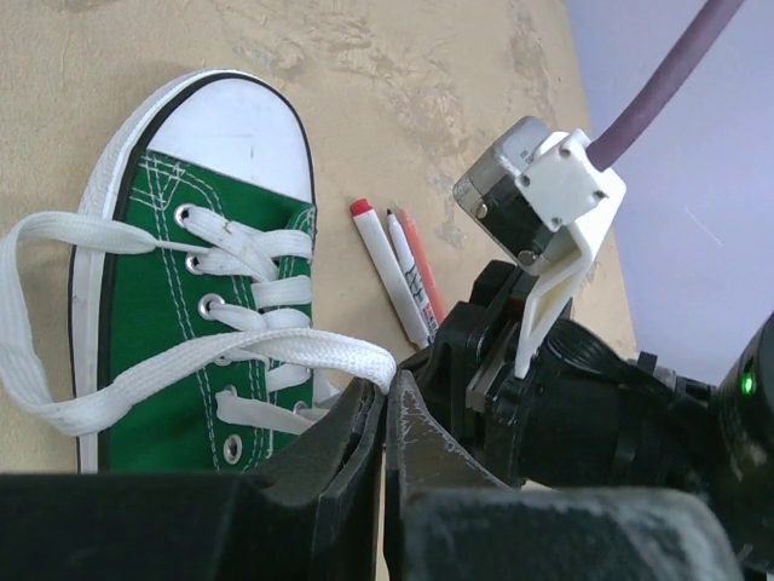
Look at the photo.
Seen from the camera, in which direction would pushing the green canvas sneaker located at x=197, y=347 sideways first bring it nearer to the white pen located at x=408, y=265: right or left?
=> Right.
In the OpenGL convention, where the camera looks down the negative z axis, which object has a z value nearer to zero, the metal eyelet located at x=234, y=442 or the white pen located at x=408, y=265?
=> The metal eyelet.
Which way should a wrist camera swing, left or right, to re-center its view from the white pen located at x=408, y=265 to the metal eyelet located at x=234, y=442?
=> Left.
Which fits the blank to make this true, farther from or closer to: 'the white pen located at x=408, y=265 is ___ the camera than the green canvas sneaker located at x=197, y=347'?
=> Farther from.
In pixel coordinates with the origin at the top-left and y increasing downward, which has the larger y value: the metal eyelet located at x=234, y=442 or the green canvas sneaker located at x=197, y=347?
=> The metal eyelet.
